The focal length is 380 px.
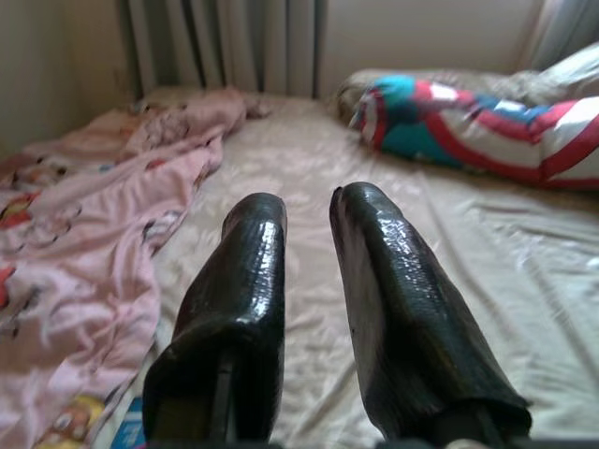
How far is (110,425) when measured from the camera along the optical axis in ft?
1.359

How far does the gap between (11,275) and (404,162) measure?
88.8cm

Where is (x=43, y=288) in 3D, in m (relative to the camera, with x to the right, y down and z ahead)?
(-0.331, 0.088, 0.483)

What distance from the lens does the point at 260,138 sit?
109.5 cm

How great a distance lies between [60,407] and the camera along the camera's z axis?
40.5 centimetres

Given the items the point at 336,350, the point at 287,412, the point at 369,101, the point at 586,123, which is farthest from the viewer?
the point at 369,101

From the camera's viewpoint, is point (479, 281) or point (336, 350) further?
point (479, 281)

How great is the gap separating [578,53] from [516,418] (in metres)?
1.416

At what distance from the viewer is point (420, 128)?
973 millimetres

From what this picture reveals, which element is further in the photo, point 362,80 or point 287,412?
point 362,80

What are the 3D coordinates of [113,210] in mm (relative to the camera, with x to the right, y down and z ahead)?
(-335, -18, 678)

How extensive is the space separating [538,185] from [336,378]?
768mm

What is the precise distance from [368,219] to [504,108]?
104.8 cm

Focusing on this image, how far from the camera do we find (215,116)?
1.024 m

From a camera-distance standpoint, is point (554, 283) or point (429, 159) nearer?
point (554, 283)

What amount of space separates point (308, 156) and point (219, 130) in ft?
0.829

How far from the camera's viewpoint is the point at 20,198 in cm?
68.5

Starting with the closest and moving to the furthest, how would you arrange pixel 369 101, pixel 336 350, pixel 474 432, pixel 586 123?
1. pixel 474 432
2. pixel 336 350
3. pixel 586 123
4. pixel 369 101

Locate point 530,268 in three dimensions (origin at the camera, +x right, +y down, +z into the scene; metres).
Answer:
(0.433, 0.090, 0.685)

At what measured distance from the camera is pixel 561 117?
875 mm

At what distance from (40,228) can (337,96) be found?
3.153 ft

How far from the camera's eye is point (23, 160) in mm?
835

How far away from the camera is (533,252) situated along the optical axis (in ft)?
2.388
